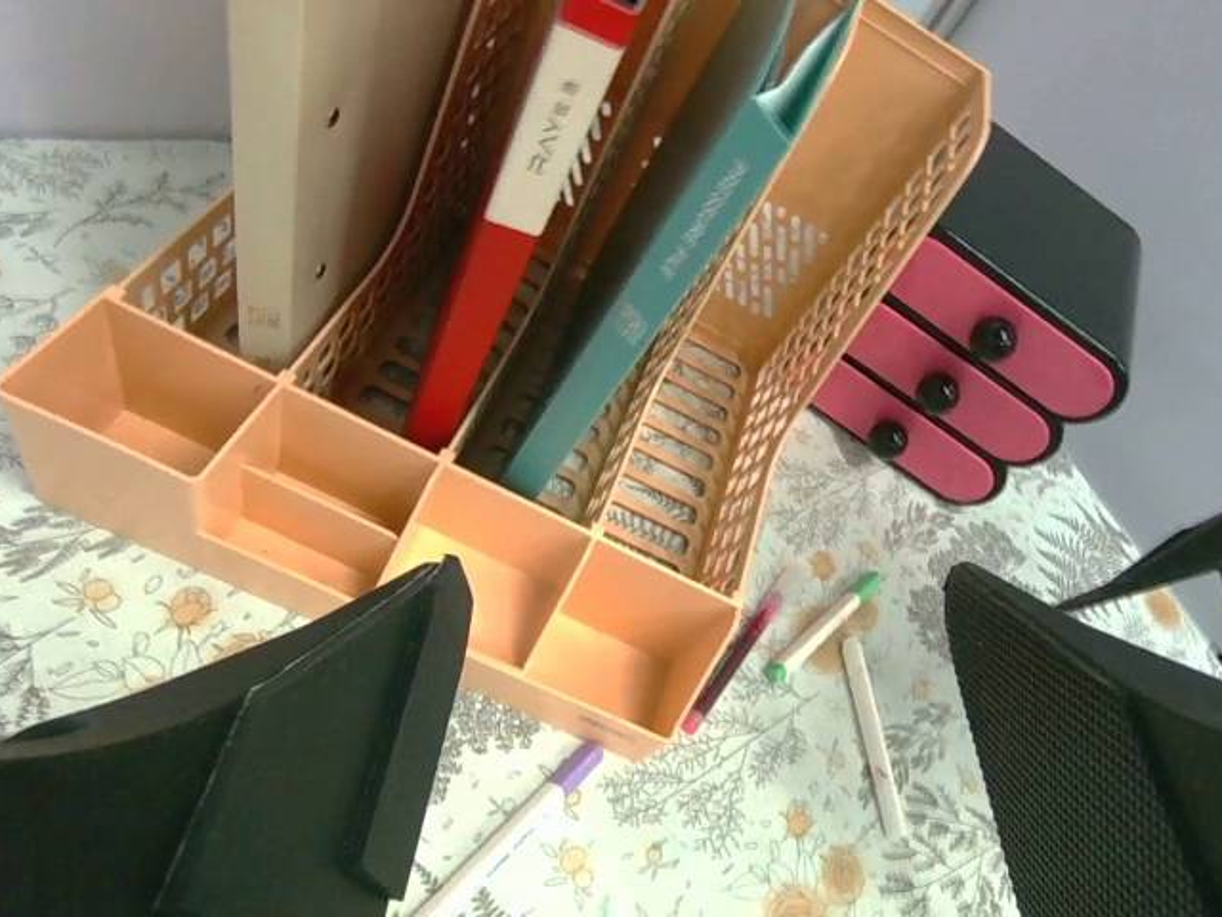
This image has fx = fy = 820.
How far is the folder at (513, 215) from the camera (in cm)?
28.2
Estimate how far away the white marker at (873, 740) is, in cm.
49.0
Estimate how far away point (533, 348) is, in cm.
55.5
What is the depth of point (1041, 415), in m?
0.572
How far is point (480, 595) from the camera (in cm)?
42.7
